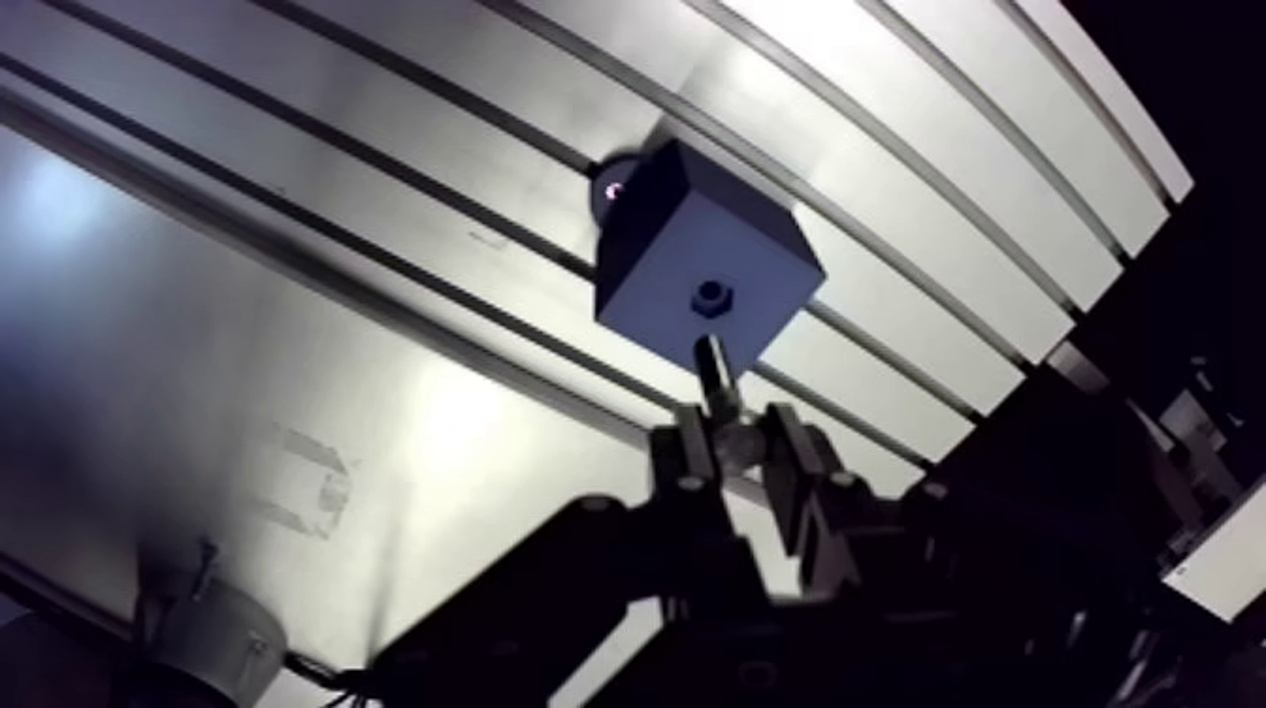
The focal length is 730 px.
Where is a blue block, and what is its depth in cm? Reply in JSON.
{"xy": [679, 226], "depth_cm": 29.1}
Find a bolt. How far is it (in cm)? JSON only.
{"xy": [711, 373], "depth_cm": 19.3}
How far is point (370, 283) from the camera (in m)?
0.387
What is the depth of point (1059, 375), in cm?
158.6
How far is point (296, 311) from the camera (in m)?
0.379
